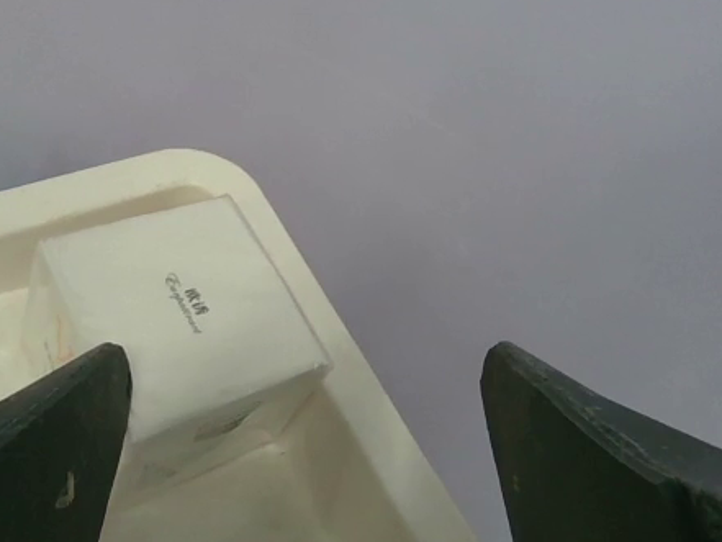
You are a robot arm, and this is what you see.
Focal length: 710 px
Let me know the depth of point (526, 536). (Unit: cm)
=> 12.3cm
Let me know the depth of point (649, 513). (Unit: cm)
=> 7.9cm
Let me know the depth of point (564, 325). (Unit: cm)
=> 32.5cm
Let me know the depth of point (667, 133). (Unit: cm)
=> 25.6cm
